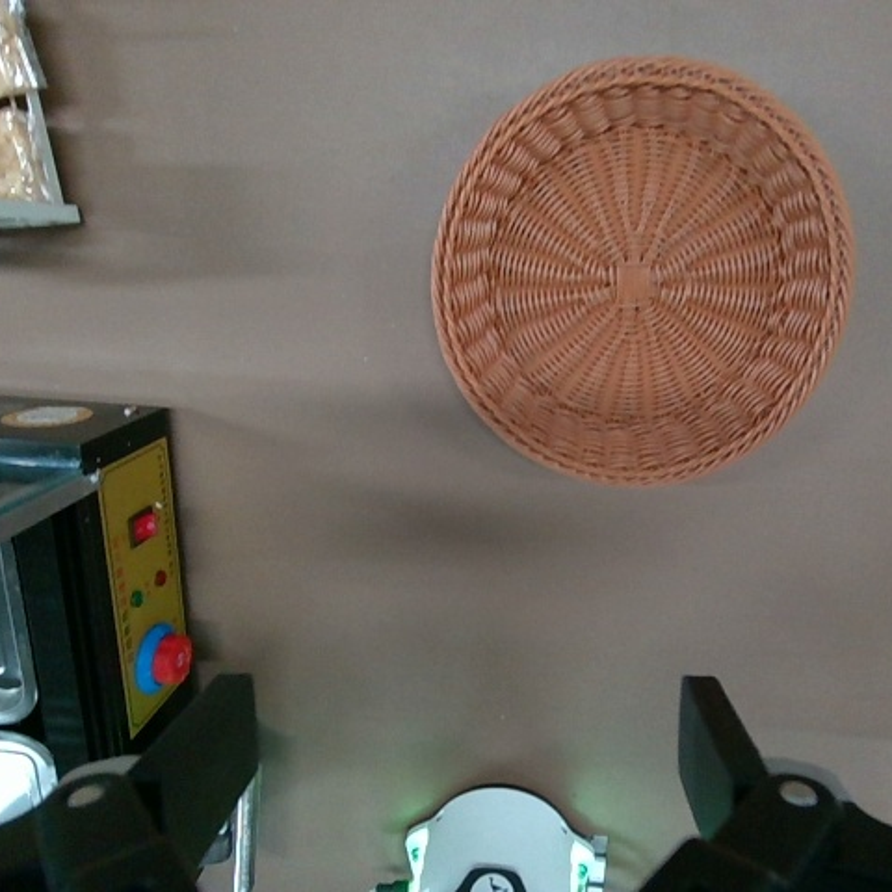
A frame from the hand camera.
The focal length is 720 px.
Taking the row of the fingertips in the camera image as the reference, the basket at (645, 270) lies above it.
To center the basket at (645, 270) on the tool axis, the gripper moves 0.103 meters to the right and 0.126 meters up.
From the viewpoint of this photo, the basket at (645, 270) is 0.541 meters away.
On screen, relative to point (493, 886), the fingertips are higher.
